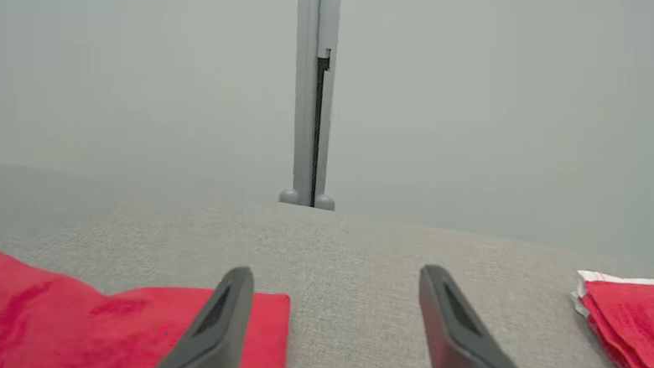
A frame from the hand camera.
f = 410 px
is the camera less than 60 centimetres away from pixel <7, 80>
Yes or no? No.
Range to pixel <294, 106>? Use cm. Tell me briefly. Roughly 80.3 centimetres.
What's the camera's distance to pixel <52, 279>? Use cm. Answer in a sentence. Its depth is about 25.3 centimetres.
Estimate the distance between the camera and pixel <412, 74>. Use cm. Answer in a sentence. The camera is 74.1 centimetres from pixel <412, 74>.
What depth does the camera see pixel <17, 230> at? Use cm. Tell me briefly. Roughly 37.2 centimetres from the viewpoint.
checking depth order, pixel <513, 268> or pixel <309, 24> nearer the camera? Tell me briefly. pixel <513, 268>
